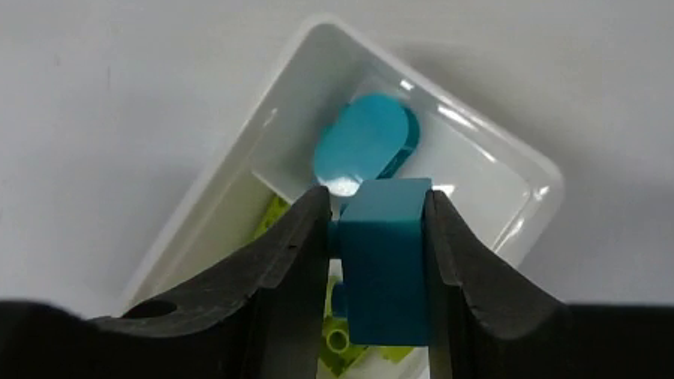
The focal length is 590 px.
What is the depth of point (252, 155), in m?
0.301
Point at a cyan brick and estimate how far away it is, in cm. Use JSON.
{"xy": [387, 267], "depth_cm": 13.0}
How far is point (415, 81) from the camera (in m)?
0.260
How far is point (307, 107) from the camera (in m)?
0.318
